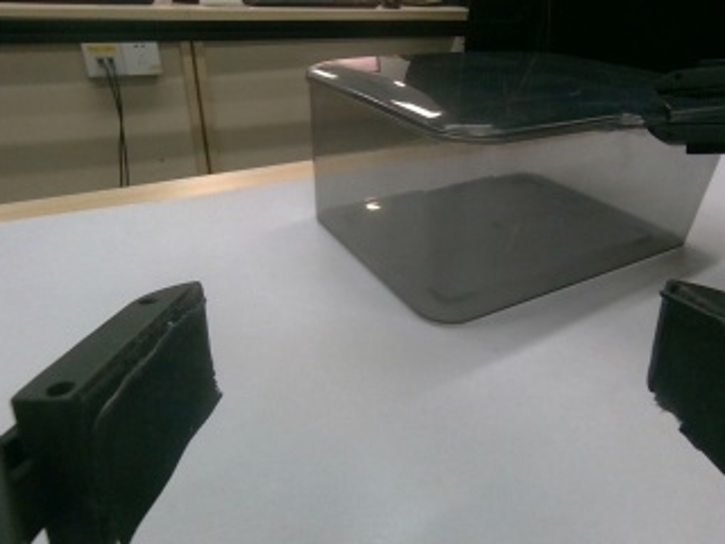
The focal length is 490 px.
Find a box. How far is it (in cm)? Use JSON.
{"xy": [504, 187], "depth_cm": 22.2}
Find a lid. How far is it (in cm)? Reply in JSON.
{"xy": [472, 96], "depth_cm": 24.8}
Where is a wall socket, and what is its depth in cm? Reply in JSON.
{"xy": [137, 57], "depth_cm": 122.0}
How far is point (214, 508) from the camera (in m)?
0.165
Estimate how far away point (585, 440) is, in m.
0.196
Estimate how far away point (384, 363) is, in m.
0.229
